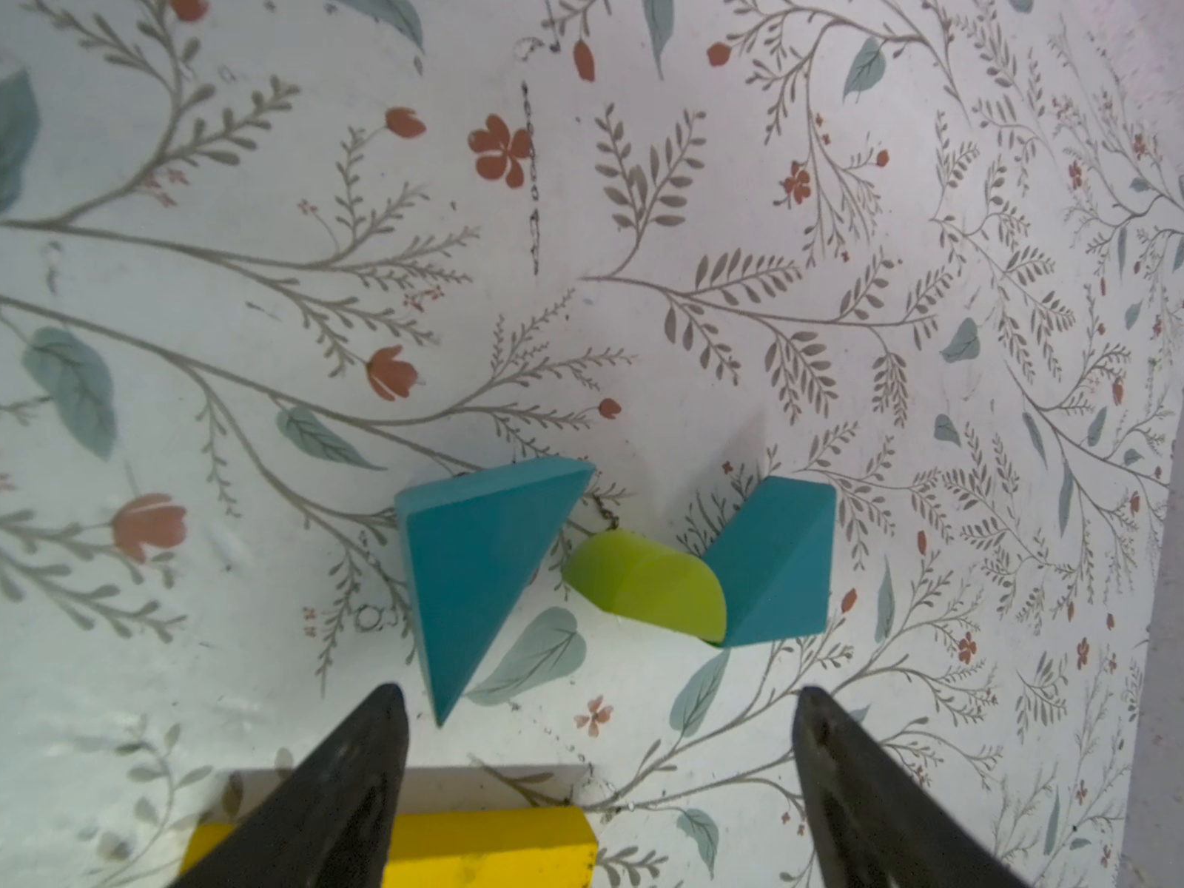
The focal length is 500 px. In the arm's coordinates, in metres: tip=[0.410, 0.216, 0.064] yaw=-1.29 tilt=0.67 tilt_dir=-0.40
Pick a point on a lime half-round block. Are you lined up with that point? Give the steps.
Lime half-round block: pixel (645, 586)
Going straight down, the gripper lands at: (531, 642)
Gap right in the image ≈ 0.017 m
Gap up in the image ≈ 0.019 m
Image right, in the arm's axes = (cos(yaw), sin(yaw)) = (cos(-1.29), sin(-1.29)) = (0.277, -0.961)
Image up, in the arm's axes = (-sin(yaw), cos(yaw)) = (0.961, 0.277)
Move = gap right × image right + gap up × image up = 0.017 × (0.277, -0.961) + 0.019 × (0.961, 0.277) = (0.023, -0.011) m
Target = tip + move = (0.410, 0.216) + (0.023, -0.011) = (0.433, 0.205) m
Length of the move = √(0.023² + (-0.011)²) = 0.025 m
Lined up (within 0.02 m)? 0.025 ≥ 0.02, so no
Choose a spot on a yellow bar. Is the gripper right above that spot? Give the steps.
Yellow bar: pixel (490, 845)
Going straight down, the gripper lands at: (531, 642)
Gap right in the image ≈ -0.014 m
Gap up in the image ≈ -0.040 m
Image right, in the arm's axes = (cos(yaw), sin(yaw)) = (cos(-1.29), sin(-1.29)) = (0.277, -0.961)
Image up, in the arm's axes = (-sin(yaw), cos(yaw)) = (0.961, 0.277)
Move = gap right × image right + gap up × image up = -0.014 × (0.277, -0.961) + (-0.040) × (0.961, 0.277) = (-0.042, 0.002) m
Target = tip + move = (0.410, 0.216) + (-0.042, 0.002) = (0.368, 0.218) m
Length of the move = √((-0.042)² + 0.002²) = 0.042 m
Lined up (within 0.02 m)? 0.042 ≥ 0.02, so no
